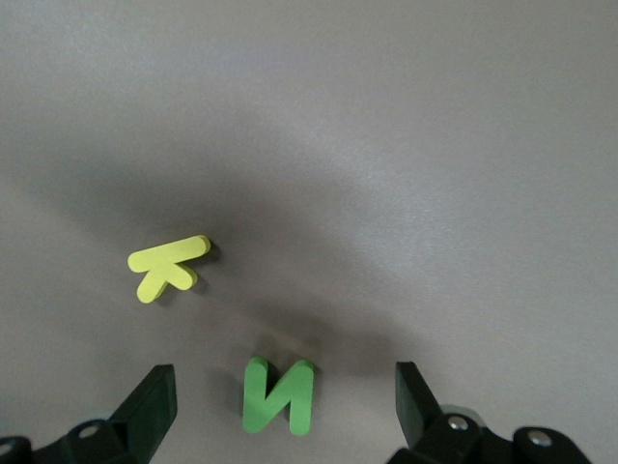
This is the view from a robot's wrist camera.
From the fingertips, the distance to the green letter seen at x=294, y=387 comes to 0.009 meters.
